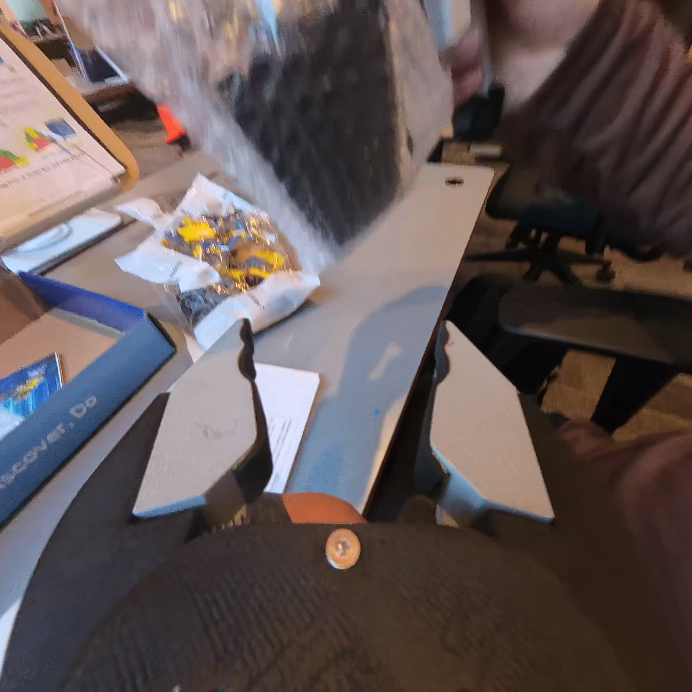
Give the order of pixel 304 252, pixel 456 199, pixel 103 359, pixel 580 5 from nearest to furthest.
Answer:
1. pixel 304 252
2. pixel 580 5
3. pixel 103 359
4. pixel 456 199

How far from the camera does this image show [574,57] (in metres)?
0.187

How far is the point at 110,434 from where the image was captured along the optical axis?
0.885ft

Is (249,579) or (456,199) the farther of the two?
(456,199)

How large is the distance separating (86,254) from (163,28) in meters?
0.574

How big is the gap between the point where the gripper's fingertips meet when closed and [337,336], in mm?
175

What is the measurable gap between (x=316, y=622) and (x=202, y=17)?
121 mm

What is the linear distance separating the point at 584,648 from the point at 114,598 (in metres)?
0.071

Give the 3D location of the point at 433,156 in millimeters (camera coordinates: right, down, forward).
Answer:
(189, -410, 628)

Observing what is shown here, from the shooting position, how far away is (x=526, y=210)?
0.927 m

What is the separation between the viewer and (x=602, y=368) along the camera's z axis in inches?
41.23

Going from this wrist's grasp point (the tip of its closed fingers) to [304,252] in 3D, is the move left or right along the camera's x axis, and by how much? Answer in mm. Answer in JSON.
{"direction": "left", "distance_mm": 20}

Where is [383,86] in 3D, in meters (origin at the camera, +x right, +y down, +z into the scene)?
(0.014, -0.095, 0.107)

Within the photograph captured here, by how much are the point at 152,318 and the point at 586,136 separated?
1.325 feet

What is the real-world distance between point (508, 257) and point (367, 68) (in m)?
1.348

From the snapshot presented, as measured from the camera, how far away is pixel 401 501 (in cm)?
27.3

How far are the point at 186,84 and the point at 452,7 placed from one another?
139 mm

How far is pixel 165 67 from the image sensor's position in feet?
0.231

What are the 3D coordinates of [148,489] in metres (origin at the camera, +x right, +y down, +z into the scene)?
(-0.042, 0.031, 0.062)

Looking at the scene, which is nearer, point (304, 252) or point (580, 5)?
point (304, 252)

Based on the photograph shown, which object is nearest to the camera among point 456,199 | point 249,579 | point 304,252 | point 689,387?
point 249,579

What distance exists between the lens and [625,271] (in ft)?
4.415

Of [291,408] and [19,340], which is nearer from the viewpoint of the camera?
[291,408]

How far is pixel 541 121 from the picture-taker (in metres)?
0.218

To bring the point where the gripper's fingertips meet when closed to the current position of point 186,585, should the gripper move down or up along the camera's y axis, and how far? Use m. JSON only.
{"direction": "down", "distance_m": 0.052}

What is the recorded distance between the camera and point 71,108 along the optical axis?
46.5 centimetres

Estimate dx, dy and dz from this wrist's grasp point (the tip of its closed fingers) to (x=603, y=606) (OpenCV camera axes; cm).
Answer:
(4.2, 5.7, -10.6)
